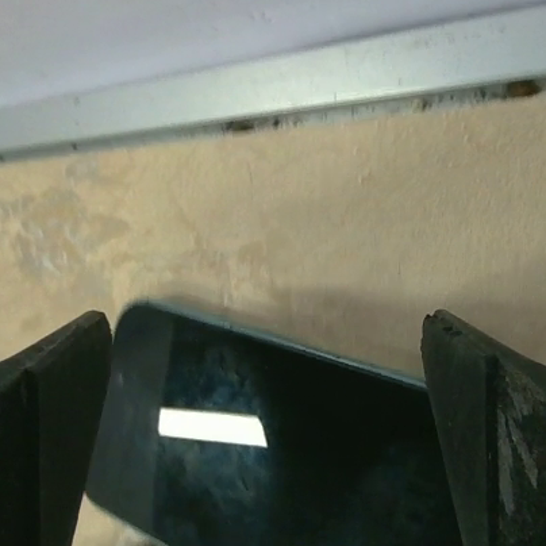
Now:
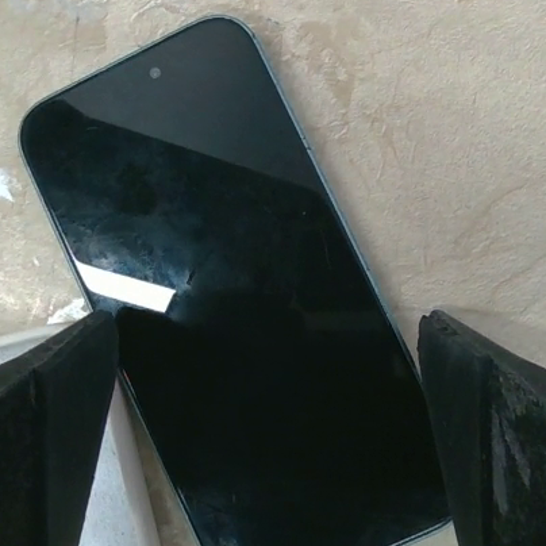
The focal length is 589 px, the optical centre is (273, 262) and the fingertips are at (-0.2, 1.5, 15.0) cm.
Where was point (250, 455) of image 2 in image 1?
out of view
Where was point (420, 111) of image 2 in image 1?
[353, 297]
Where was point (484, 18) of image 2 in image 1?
[389, 188]
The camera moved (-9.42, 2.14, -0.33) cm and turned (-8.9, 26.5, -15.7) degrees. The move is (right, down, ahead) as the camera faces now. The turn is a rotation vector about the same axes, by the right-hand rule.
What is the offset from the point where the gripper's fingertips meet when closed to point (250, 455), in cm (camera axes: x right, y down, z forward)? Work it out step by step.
Same point in image 1: out of view, so can't triangulate
Estimated depth ≈ 15.7 cm
Right of the camera = (x − centre x) × depth / focal length = (250 − 273) × 15.7 / 589 = -0.6 cm
Down from the camera = (y − centre y) × depth / focal length = (455 − 262) × 15.7 / 589 = 5.1 cm
Offset = (right, down, depth) − fingertips = (-0.6, 5.1, 15.7) − (-0.2, 1.5, 15.0) = (-0.4, 3.6, 0.7) cm
Between the fingers? no
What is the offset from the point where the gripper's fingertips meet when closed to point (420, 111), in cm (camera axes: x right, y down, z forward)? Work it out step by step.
Same point in image 1: (353, 297)
Lens distortion: small
With the camera's turn undone = (353, 297) rotated by (8.9, -26.5, 15.7) degrees = (76, 186)
Parallax in x = 76 − 420 = -344 px
Pixels from centre = 76 − 273 = -197 px
Depth = (focal length × move right − pixels from centre × move ahead) / parallax = (589 × (-9.42) − (-197) × (-0.33)) / (-344) = (-5548.38 − 65.01) / (-344) = -5613.39 / (-344) = 16.3 cm
Right of the camera = (x − centre x) × depth / focal length = (420 − 273) × 16.3 / 589 = 4.1 cm
Down from the camera = (y − centre y) × depth / focal length = (111 − 262) × 16.3 / 589 = -4.2 cm
Offset = (right, down, depth) − fingertips = (4.1, -4.2, 16.3) − (-0.2, 1.5, 15.0) = (4.3, -5.7, 1.3) cm
Between the fingers? no
